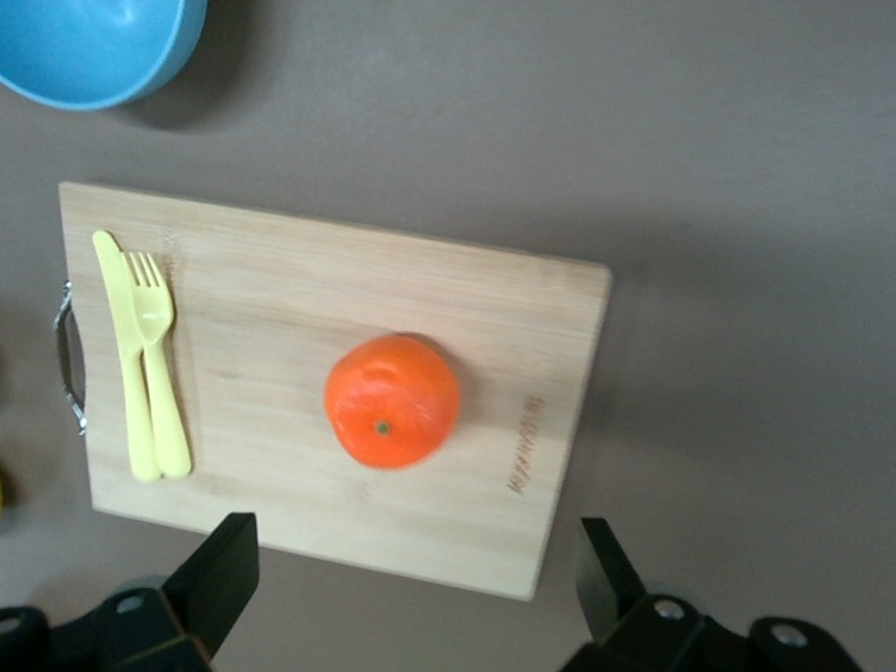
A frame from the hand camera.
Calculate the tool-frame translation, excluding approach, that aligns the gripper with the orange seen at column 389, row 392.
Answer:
left 2.2 centimeters and up 2.5 centimeters
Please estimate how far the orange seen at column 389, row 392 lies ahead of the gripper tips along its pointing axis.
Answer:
~12.2 centimeters
